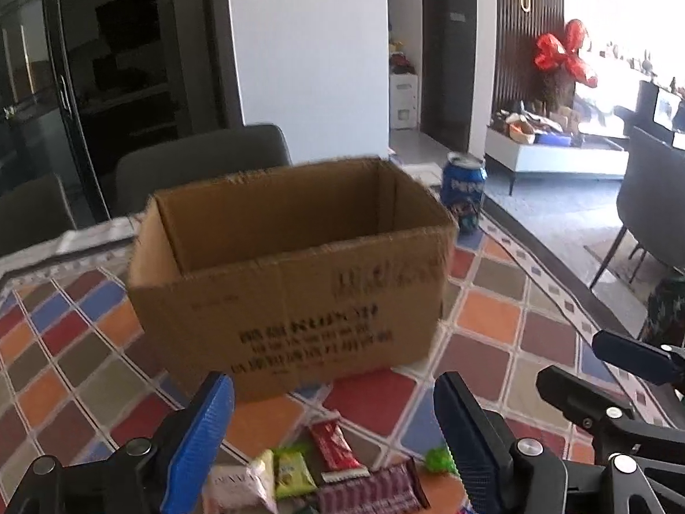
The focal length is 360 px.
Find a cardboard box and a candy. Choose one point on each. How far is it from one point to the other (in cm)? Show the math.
Cardboard box: pixel (278, 279), depth ≈ 22.1 cm
Candy: pixel (390, 493), depth ≈ 22.8 cm
Offset in the image plane ≈ 17.5 cm
Depth offset = 22.8 − 22.1 = 0.7 cm
Total distance = √(offset in the image plane² + depth offset²) = √(17.5² + 0.7²) = 17.5 cm
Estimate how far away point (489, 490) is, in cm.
6.6
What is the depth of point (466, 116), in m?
2.662
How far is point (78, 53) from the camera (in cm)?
219.1
